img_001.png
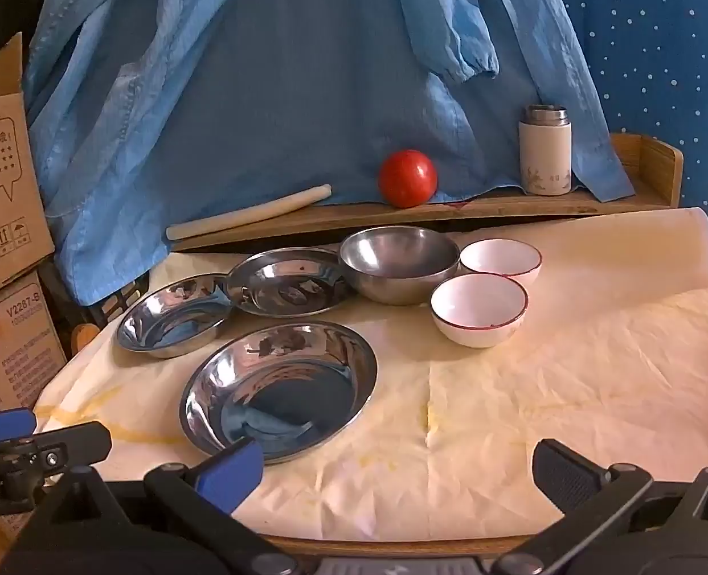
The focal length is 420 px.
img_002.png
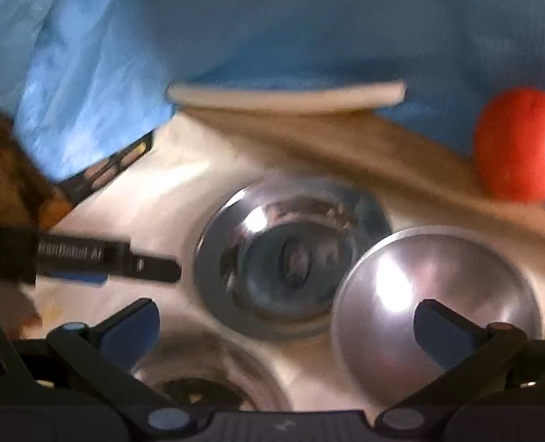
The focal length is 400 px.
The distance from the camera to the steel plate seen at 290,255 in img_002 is 33.0 cm.
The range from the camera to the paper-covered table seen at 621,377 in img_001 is 28.4 cm.
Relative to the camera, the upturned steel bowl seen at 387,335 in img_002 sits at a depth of 23.4 cm.
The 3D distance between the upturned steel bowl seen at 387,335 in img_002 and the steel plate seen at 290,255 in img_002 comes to 11.9 cm.
